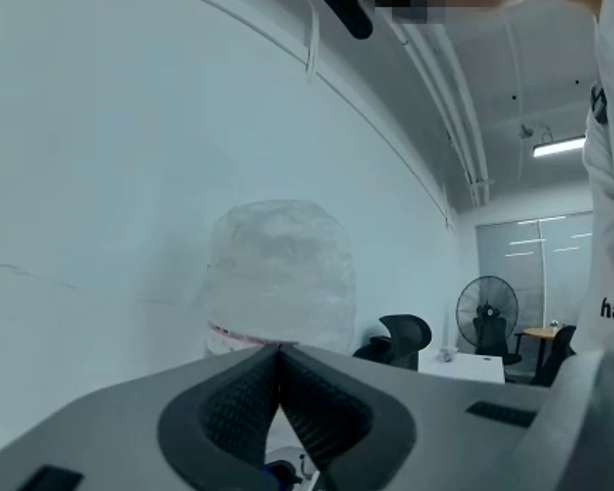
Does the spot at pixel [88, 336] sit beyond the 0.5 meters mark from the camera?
No.

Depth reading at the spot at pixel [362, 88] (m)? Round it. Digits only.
1.16

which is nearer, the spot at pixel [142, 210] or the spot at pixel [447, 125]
spot at pixel [142, 210]

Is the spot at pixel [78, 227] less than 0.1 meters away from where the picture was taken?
No.

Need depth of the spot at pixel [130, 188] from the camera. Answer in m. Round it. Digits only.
0.31

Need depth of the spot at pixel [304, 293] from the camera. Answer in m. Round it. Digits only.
0.27

